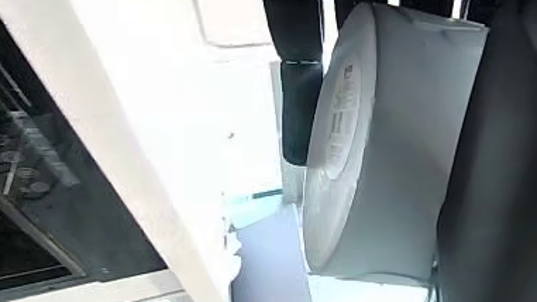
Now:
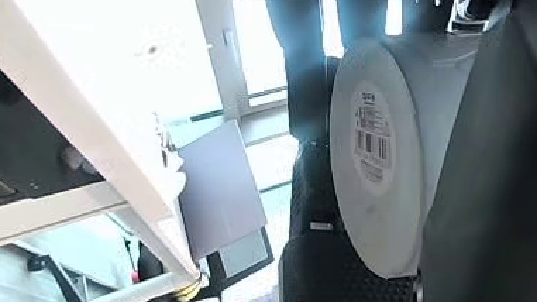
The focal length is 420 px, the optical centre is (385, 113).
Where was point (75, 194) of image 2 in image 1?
[139, 280]
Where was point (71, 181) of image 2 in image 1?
[138, 268]
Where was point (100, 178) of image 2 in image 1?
[164, 266]
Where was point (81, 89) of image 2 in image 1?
[165, 187]
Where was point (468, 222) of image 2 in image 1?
on the gripper
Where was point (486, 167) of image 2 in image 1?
on the gripper
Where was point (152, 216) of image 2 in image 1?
out of view
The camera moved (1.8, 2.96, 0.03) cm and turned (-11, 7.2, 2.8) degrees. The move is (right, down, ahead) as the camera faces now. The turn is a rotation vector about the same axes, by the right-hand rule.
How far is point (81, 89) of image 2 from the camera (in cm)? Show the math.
In image 1: (165, 187)
Lens distortion: small
With the camera's turn undone = (165, 187) rotated by (11, -7.2, -2.8) degrees = (100, 121)
Parallax in y = 121 − 89 = 32 px
Pixels from centre = 121 − 113 = 8 px
Depth = (focal length × move down − pixels from centre × move ahead) ÷ parallax = (420 × 2.96 − 8 × 0.03) ÷ 32 = (1243.2 − 0.24) ÷ 32 = 1242.96 ÷ 32 = 38.8 cm
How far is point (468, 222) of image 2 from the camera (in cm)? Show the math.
In image 1: it moves with the camera, so can't triangulate
Estimated depth ≈ 6.0 cm
